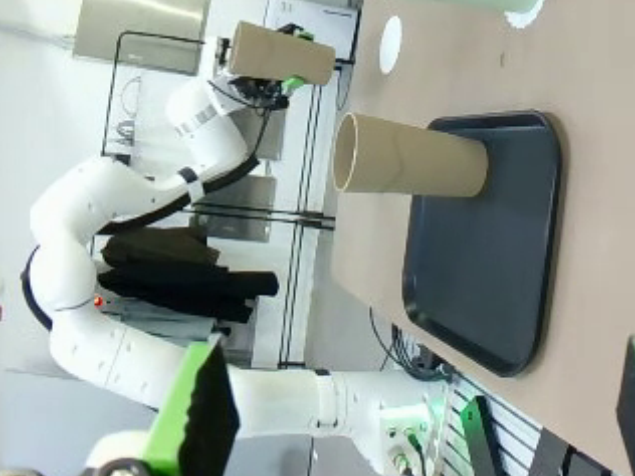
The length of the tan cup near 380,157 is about 17.0 cm.
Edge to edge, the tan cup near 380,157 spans 6.8 cm.
